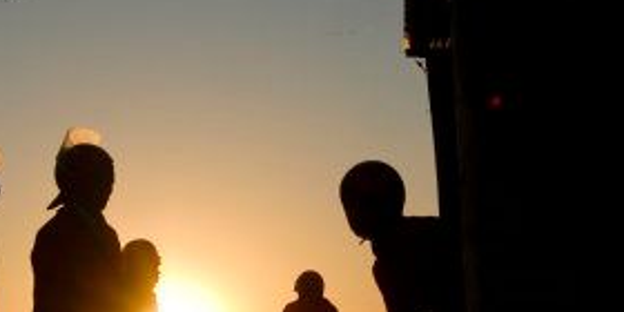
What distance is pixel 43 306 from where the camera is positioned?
12.5 ft

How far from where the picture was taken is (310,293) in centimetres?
924

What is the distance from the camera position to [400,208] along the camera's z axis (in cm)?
384

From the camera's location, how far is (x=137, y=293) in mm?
4053

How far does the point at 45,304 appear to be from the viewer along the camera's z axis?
149 inches

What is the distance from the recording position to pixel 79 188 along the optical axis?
3939 millimetres
